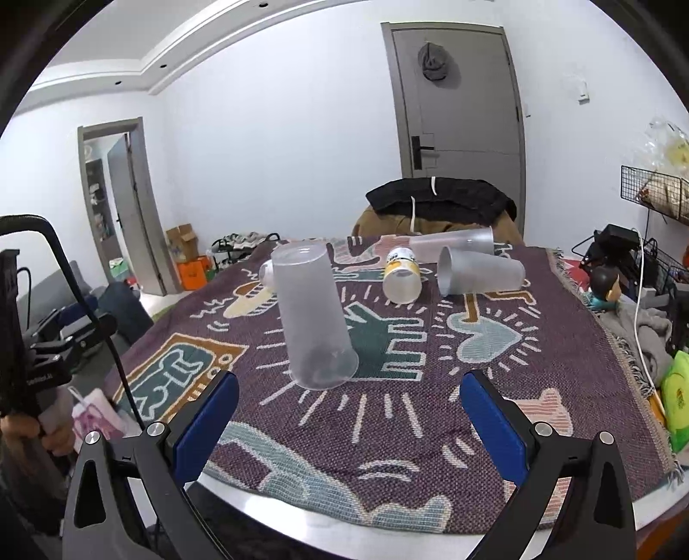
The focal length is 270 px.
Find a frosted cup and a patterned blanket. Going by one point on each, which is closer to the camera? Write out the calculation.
Frosted cup: pixel (324, 360), depth ≈ 27.8 cm
Patterned blanket: pixel (386, 449), depth ≈ 21.1 cm
Comparison: 21.1 < 27.8
Answer: patterned blanket
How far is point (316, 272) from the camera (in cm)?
24.5
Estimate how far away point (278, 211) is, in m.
2.044
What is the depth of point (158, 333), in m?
0.404
